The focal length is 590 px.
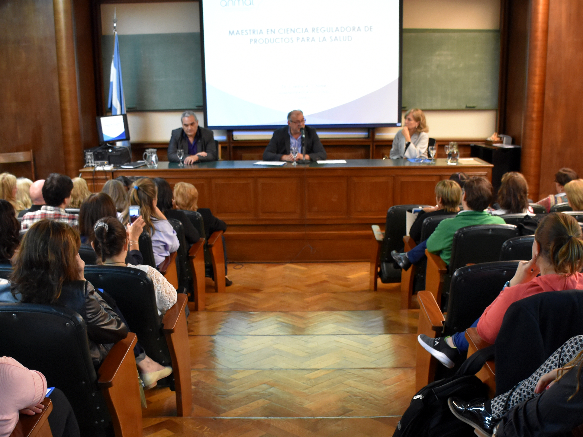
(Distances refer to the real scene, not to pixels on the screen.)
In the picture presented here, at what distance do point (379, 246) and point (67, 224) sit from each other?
9.82 feet

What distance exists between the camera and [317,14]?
7429mm

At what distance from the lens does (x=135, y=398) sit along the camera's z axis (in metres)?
2.37

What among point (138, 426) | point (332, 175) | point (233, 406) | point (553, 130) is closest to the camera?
point (138, 426)

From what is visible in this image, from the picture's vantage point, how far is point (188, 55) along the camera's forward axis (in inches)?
307

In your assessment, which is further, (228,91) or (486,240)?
(228,91)

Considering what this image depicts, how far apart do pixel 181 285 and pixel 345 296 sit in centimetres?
132

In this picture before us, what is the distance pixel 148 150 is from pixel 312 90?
2.50m

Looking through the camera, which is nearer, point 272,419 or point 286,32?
point 272,419

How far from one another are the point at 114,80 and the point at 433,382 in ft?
21.8

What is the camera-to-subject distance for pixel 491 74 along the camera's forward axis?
7.71 meters

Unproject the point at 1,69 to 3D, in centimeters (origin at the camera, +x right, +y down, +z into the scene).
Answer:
(-347, -178, 716)

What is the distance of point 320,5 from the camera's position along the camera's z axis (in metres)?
7.40

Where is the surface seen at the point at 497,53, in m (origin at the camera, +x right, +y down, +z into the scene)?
(2.67, -2.15, 7.66)

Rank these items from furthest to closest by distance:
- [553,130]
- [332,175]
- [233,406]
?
[553,130] > [332,175] > [233,406]

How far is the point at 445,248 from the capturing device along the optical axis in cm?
356

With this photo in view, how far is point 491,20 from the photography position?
765 centimetres

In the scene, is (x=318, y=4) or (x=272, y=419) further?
(x=318, y=4)

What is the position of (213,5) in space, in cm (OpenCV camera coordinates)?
(-97, -266, 744)

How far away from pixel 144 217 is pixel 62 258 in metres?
1.60

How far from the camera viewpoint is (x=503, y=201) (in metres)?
3.80

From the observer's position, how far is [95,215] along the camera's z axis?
10.3 feet

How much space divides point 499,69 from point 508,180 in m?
4.40
